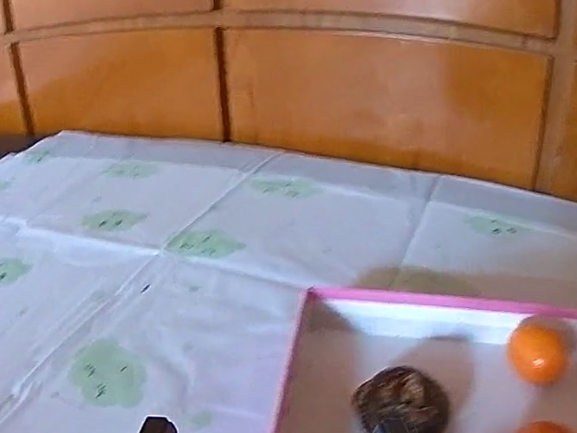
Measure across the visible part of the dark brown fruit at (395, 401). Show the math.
Actual span ≈ 5.0 cm
Edge pixels: (355, 389), (450, 418)
Span in pixels = √((450 − 355)² + (418 − 389)²) = 99 px
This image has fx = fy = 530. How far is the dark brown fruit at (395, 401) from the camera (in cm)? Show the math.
Depth = focal length × actual span ÷ span in pixels = 530 × 5.0 ÷ 99 = 26.8 cm
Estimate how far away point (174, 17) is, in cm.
57.8
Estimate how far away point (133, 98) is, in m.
0.668
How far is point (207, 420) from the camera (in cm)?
28.2
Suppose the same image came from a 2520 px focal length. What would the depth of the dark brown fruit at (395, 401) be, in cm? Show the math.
Depth = focal length × actual span ÷ span in pixels = 2520 × 5.0 ÷ 99 = 127.3 cm
